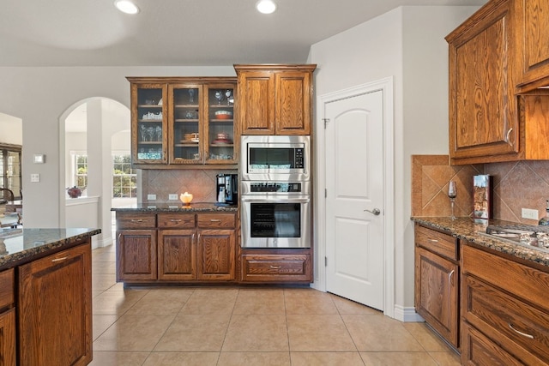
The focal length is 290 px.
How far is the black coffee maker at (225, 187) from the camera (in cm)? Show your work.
Endpoints: (226, 173), (226, 204)
Real size ≈ 36.5 cm
Apparent size = 204 - 173 = 31 px
Distance from the camera = focal length · real size / apparent size = 290 · 36.5 / 31 = 341.5 cm
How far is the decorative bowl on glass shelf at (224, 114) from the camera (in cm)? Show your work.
Endpoints: (214, 115), (232, 115)
Real size ≈ 21.2 cm
Apparent size = 232 - 214 = 18 px
Distance from the camera = focal length · real size / apparent size = 290 · 21.2 / 18 = 341.6 cm
